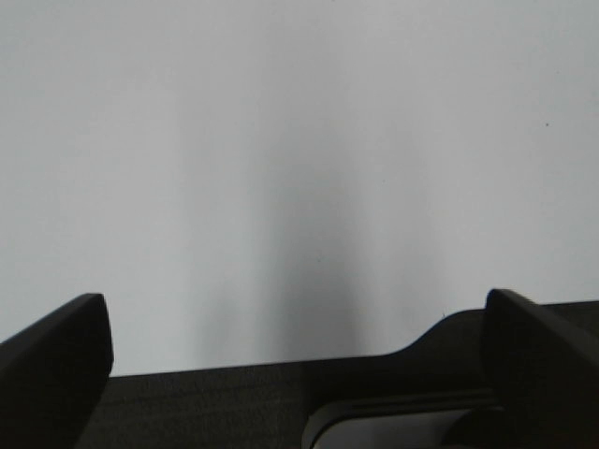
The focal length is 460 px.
The depth at the spot at (221, 95) is 30.5 cm.
Along the camera's viewing axis, the spot at (447, 300) is 29.0 cm out.
The spot at (294, 356) lies at roughly 27.8 cm from the camera.
A string stretched from the spot at (533, 137) to the spot at (163, 351) would measure 27.4 cm.
The actual distance between the spot at (304, 329) and the spot at (294, 356) is close to 1.7 cm.
The image puts the spot at (163, 351) at a depth of 27.5 cm.
